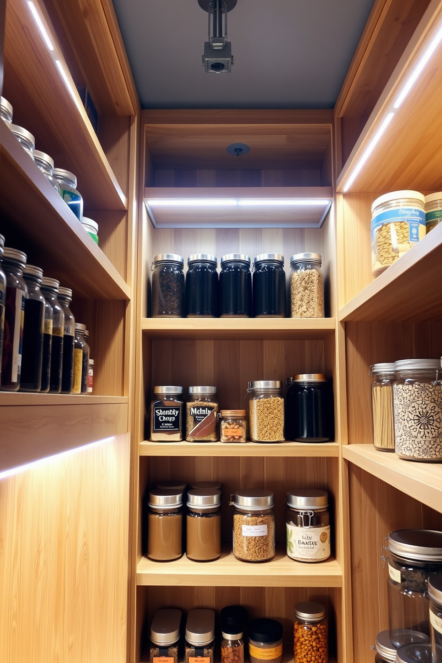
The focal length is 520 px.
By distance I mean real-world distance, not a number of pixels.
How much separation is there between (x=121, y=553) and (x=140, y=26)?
1446 mm

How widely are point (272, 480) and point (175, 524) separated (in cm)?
39

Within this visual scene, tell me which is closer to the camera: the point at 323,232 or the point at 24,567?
the point at 24,567

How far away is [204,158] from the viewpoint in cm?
191

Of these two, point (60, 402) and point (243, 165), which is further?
point (243, 165)

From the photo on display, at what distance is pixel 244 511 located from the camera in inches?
63.6

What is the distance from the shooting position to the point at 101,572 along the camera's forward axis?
58.3 inches

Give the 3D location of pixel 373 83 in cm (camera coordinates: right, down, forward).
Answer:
(44, -72, 148)

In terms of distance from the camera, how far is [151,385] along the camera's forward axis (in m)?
1.86

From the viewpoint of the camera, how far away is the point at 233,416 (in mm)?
1634

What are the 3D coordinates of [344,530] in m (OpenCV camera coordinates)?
(0.36, 0.58, 1.52)

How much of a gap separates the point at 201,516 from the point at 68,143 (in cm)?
114

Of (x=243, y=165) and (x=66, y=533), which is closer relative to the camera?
(x=66, y=533)

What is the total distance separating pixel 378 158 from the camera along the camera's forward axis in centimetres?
140

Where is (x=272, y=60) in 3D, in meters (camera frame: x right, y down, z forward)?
(0.15, -0.77, 1.47)

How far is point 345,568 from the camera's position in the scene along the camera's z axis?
1.50m

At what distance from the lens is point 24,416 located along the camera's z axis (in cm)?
75

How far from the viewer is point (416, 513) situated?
152 centimetres

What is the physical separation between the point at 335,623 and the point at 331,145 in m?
1.56

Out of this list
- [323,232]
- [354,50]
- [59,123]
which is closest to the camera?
[59,123]

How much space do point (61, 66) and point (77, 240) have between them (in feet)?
1.10

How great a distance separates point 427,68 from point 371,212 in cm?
47

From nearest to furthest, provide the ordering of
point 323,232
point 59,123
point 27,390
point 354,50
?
point 27,390, point 59,123, point 354,50, point 323,232
